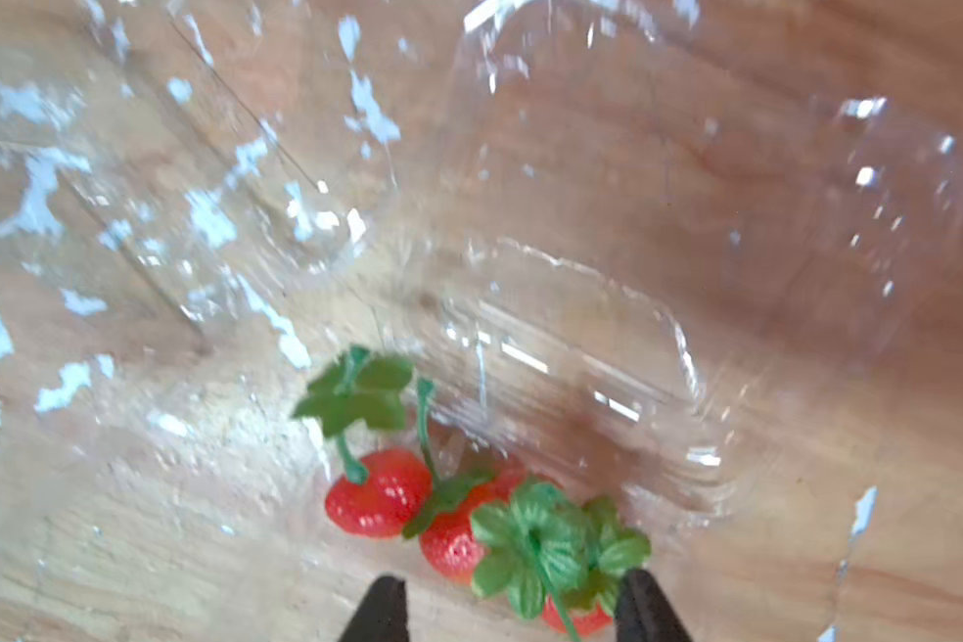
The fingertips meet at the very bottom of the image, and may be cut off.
Compute the distance along the gripper's forward axis from the finger tips to the strawberry near [374, 504].
(1) 0.034 m
(2) 0.051 m
(3) 0.022 m
(4) 0.015 m
-> (2) 0.051 m
Is the target, the strawberry near [374, 504], left or right of where the fingers are?
(1) left
(2) right
-> (1) left
